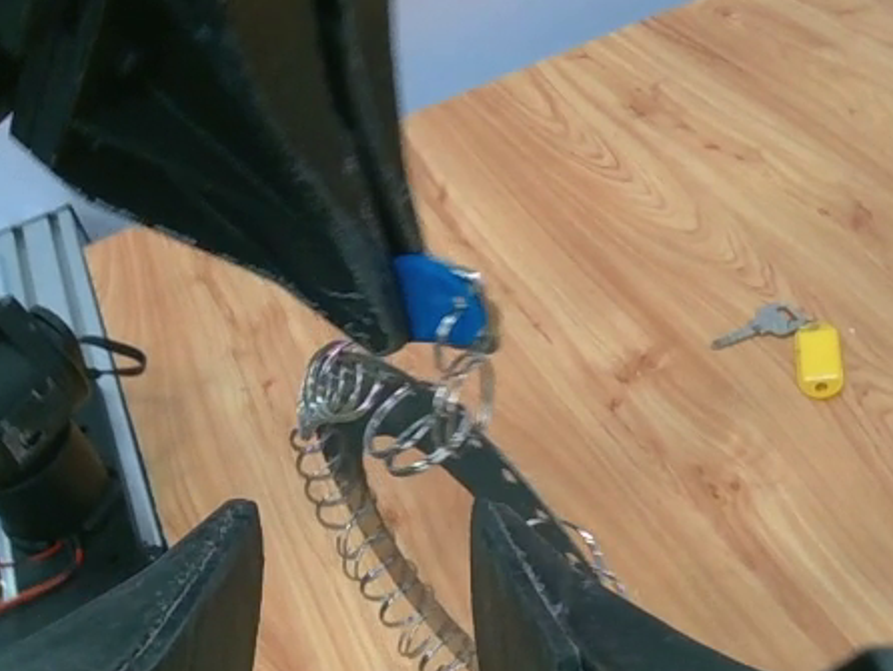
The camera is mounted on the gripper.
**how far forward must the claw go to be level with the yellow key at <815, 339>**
25.3 cm ahead.

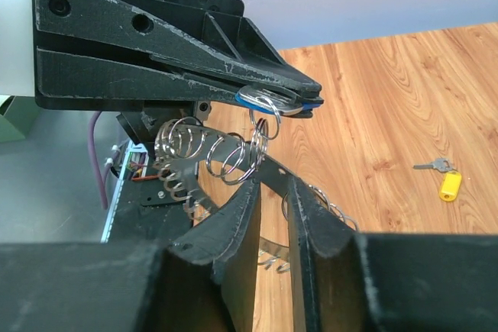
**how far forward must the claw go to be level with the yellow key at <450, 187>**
16.3 cm ahead.

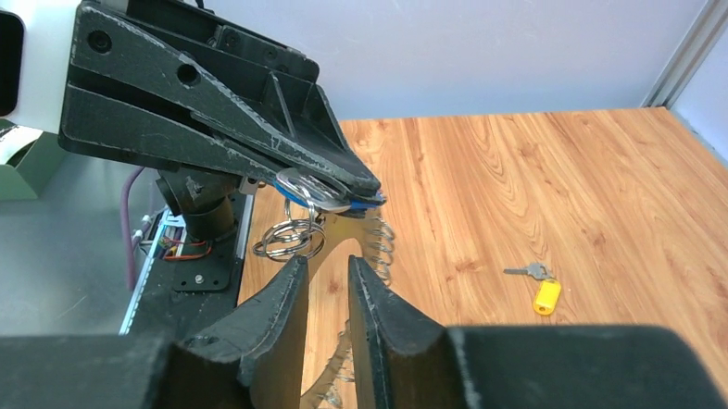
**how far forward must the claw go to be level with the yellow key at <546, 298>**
14.0 cm ahead.

